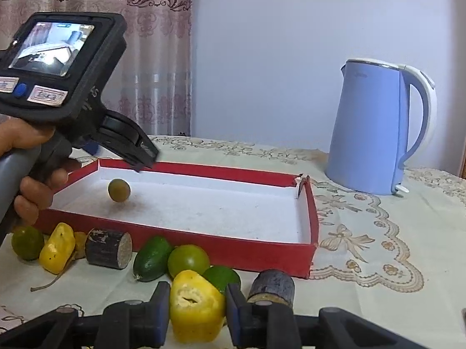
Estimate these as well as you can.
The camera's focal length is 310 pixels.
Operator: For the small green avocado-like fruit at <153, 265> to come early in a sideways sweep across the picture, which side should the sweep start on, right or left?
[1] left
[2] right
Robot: 1
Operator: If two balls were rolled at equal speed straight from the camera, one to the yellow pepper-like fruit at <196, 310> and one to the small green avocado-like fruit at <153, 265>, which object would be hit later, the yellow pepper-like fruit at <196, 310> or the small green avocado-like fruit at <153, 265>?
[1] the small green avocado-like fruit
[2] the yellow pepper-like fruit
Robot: 1
